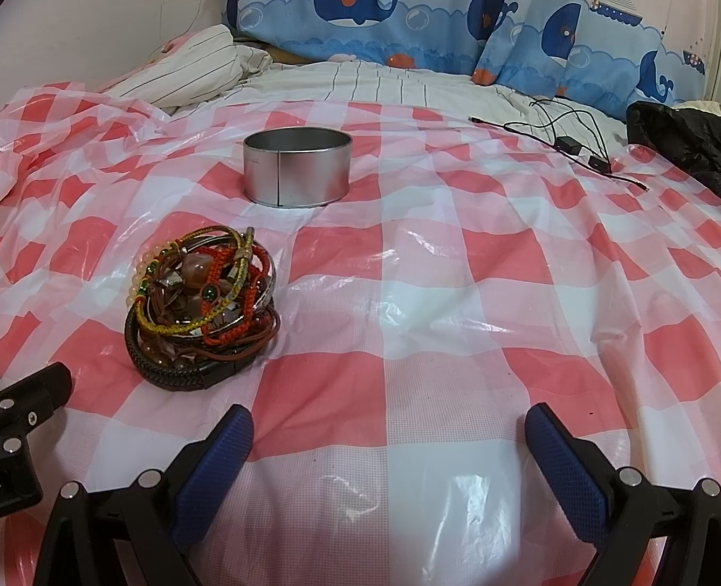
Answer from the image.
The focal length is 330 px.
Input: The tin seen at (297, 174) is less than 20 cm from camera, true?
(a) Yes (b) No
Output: b
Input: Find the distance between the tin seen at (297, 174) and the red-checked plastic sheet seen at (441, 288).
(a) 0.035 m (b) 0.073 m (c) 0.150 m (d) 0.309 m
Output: c
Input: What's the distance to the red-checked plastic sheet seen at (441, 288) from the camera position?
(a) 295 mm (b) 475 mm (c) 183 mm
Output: c
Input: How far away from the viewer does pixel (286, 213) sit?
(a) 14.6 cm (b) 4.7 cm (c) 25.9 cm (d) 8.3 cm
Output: c
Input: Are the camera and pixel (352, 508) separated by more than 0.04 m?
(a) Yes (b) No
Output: a
